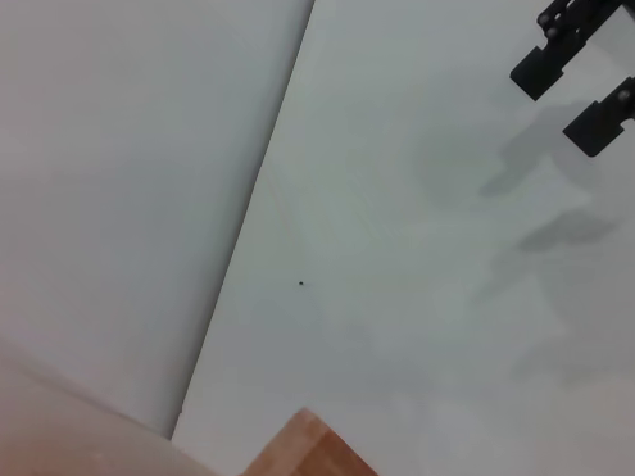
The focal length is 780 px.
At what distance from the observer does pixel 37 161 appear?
39.4 cm

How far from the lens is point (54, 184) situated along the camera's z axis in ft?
1.319

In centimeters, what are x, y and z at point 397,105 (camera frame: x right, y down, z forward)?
(5.3, -8.8, 51.7)

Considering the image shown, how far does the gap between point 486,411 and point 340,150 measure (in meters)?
0.208

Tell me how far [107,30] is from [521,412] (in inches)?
11.81

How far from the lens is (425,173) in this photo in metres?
0.476

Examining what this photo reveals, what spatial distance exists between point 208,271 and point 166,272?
39mm

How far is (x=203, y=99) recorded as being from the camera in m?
0.510

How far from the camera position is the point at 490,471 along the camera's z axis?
36.4 centimetres

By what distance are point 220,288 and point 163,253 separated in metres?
0.054

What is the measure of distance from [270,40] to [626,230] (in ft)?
0.983

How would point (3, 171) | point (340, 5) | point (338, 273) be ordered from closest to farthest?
1. point (3, 171)
2. point (338, 273)
3. point (340, 5)

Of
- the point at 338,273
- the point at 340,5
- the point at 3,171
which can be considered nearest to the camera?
the point at 3,171

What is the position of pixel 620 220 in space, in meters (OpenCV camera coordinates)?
(0.158, -0.009, 0.407)

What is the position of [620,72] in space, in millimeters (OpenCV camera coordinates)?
(179, -98, 459)

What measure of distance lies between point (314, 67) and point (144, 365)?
25.2 cm

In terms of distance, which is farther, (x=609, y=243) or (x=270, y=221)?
(x=270, y=221)

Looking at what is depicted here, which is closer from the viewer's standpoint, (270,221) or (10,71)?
(10,71)

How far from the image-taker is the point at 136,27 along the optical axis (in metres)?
0.459

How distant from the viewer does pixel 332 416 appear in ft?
1.350

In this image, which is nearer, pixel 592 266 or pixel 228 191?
pixel 592 266

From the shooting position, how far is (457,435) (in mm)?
379

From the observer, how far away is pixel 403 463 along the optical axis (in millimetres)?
382
